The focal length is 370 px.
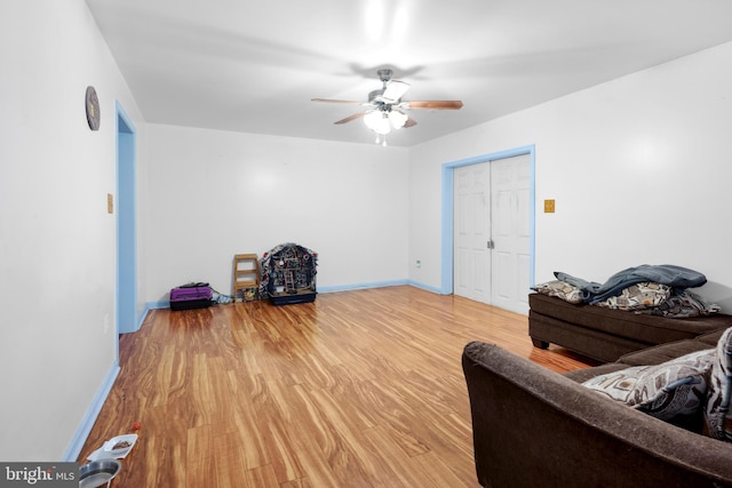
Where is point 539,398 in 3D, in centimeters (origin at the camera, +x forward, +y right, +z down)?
(107, 50, 45)

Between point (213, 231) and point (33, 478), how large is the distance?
172 inches

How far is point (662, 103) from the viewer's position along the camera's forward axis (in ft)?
10.3

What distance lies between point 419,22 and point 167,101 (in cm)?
303

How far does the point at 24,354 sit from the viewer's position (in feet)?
4.64

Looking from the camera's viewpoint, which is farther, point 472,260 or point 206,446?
point 472,260

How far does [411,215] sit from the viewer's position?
6.85m

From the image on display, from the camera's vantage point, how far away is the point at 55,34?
181cm

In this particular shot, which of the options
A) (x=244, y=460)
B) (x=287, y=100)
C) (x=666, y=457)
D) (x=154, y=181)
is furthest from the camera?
(x=154, y=181)

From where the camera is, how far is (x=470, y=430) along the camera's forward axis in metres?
2.13

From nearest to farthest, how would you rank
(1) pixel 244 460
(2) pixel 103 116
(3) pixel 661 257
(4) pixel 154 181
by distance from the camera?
1. (1) pixel 244 460
2. (2) pixel 103 116
3. (3) pixel 661 257
4. (4) pixel 154 181

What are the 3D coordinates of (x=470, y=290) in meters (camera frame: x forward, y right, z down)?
(5.68, 1.60, 0.72)

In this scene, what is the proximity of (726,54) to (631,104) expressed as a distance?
2.22ft

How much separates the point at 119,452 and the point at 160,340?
2073 millimetres

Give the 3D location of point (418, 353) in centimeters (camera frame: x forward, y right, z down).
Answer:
(337, 47, 100)

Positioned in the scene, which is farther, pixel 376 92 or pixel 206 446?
pixel 376 92

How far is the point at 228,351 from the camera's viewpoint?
3480 mm

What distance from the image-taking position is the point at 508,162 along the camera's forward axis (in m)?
4.90

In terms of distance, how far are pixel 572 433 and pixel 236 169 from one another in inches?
216

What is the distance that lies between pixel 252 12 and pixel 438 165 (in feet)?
13.5

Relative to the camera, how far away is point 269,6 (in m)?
2.32

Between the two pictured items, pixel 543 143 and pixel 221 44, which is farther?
pixel 543 143

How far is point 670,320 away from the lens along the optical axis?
262cm
